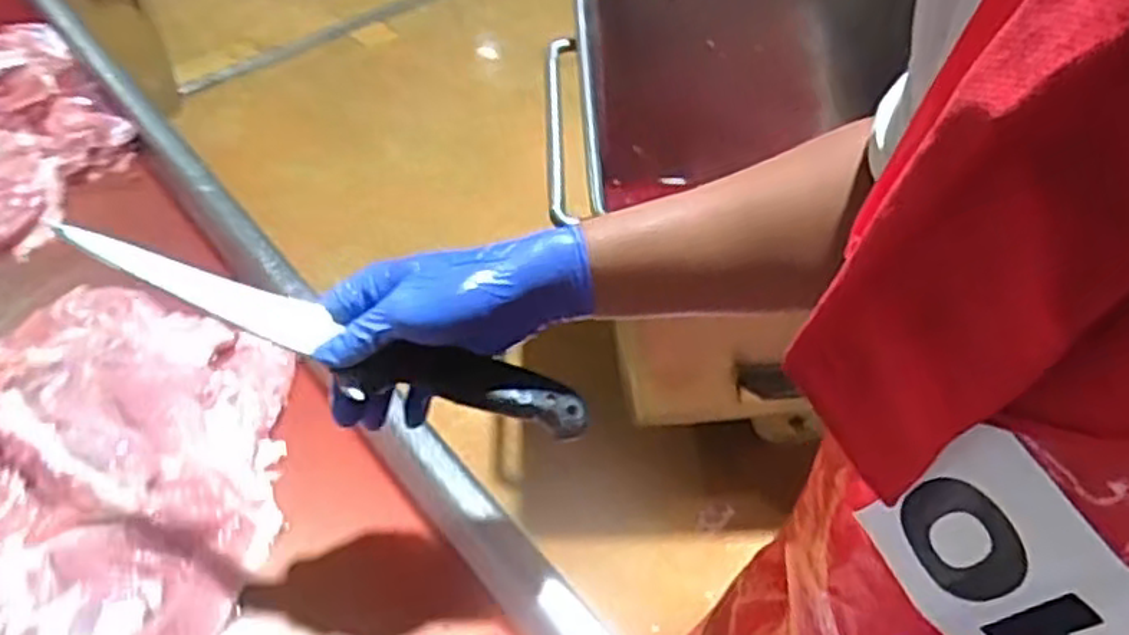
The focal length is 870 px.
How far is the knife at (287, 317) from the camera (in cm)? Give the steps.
Edge pixels: (68, 242), (587, 410)
Actual span across the view ≈ 30.8 cm
Span in pixels = sqrt((587 - 68)^2 + (410 - 242)^2) = 546 px
Distance from the camera = focal length * actual span / span in pixels = 870 * 30.8 / 546 = 49.1 cm
